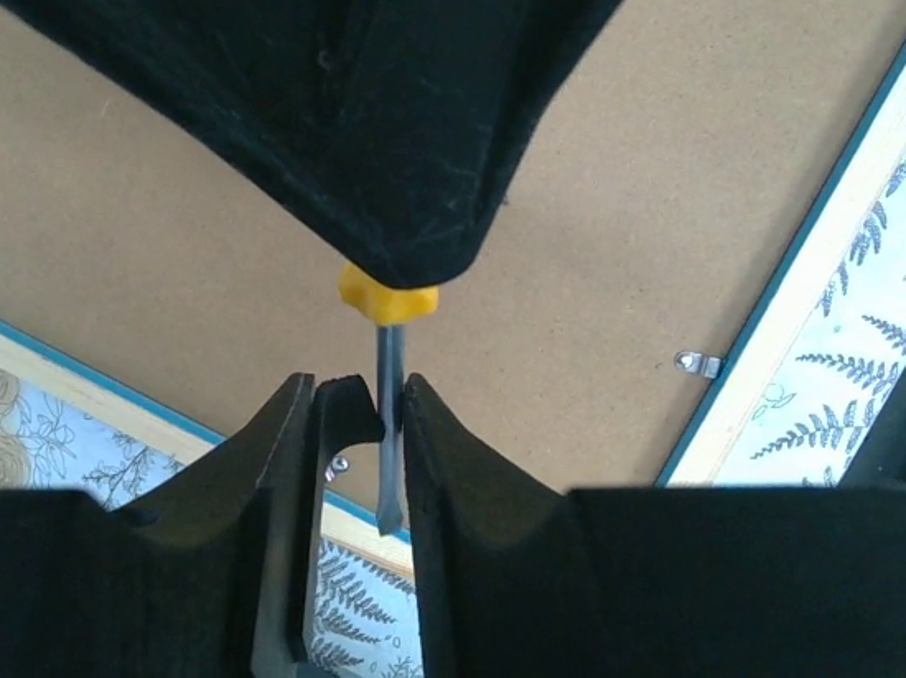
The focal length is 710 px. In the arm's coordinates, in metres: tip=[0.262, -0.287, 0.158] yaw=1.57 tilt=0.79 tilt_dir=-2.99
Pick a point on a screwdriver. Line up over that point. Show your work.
Screwdriver: at (387, 431)
Going straight down, the gripper lands at: (360, 379)
Gap right in the picture ≈ 0.007 m
Gap up in the picture ≈ -0.009 m
Picture right, in the arm's axes = (cos(yaw), sin(yaw)) = (cos(1.57), sin(1.57)) = (0.001, 1.000)
Picture up, in the arm's axes = (-sin(yaw), cos(yaw)) = (-1.000, 0.001)
Move = gap right * picture right + gap up * picture up = 0.007 * (0.001, 1.000) + (-0.009) * (-1.000, 0.001) = (0.009, 0.007) m
Goal = tip + move = (0.262, -0.287) + (0.009, 0.007) = (0.271, -0.280) m
Distance to move = sqrt(0.009^2 + 0.007^2) = 0.011 m
Lined up before moving (within 0.02 m)? 0.011 < 0.02, so yes
